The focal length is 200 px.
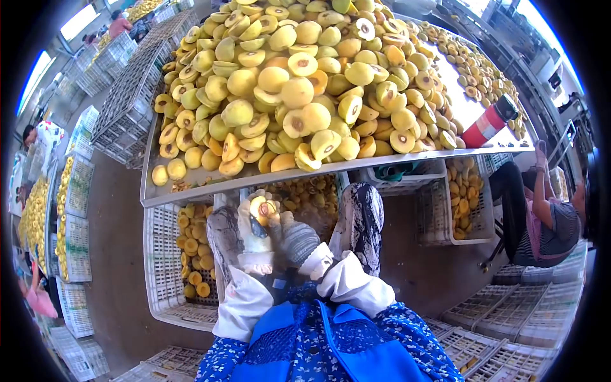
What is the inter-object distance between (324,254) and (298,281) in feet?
0.62

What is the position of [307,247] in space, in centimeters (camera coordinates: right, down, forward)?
(0.7, 9.2, 35.7)

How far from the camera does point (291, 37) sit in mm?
333

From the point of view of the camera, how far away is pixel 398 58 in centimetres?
34.4

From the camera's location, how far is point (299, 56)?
0.34 meters

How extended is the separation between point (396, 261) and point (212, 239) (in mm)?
775

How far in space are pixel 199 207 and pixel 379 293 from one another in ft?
2.66

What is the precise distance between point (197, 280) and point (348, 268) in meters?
0.73

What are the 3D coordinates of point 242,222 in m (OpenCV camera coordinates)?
(-0.114, 0.046, 0.353)

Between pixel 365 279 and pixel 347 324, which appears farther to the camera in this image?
pixel 365 279

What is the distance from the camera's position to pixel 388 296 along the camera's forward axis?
1.004 feet

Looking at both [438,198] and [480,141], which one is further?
[438,198]

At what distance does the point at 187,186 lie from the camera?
47.1cm

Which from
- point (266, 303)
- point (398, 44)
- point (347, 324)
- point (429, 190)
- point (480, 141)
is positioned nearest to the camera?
point (347, 324)

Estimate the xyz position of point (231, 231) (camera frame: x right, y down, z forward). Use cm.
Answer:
(-18.6, 8.6, 47.3)

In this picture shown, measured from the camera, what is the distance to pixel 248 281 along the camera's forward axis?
32.0cm

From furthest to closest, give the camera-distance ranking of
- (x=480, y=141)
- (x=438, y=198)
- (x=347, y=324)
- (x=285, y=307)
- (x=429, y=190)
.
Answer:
(x=429, y=190) > (x=438, y=198) > (x=480, y=141) > (x=285, y=307) > (x=347, y=324)

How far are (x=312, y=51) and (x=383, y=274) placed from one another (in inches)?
35.07

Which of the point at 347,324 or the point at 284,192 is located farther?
the point at 284,192

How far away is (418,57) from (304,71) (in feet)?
1.20

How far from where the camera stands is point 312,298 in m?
0.39

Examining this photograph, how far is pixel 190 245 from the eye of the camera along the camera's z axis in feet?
2.45

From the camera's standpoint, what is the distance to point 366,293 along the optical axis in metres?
0.31
